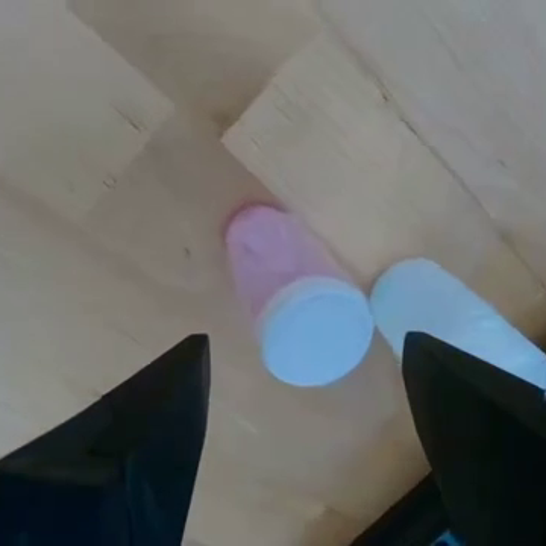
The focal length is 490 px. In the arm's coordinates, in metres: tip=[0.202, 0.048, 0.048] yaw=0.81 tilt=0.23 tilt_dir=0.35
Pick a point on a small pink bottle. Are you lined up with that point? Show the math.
Small pink bottle: at (307, 304)
Where the gripper would land: (312, 340)
Gap right in the picture ~ 0.000 m
Gap up in the picture ~ 0.009 m
Picture right, in the arm's axes = (cos(yaw), sin(yaw)) = (cos(0.81), sin(0.81)) = (0.689, 0.724)
Picture up, in the arm's axes = (-sin(yaw), cos(yaw)) = (-0.724, 0.689)
Move = gap right * picture right + gap up * picture up = 0.000 * (0.689, 0.724) + 0.009 * (-0.724, 0.689) = (-0.007, 0.006) m
Goal = tip + move = (0.202, 0.048) + (-0.007, 0.006) = (0.195, 0.054) m
Length of the move = sqrt((-0.007)**2 + 0.006**2) = 0.009 m
Lined up (within 0.02 m)? 0.009 < 0.02, so yes
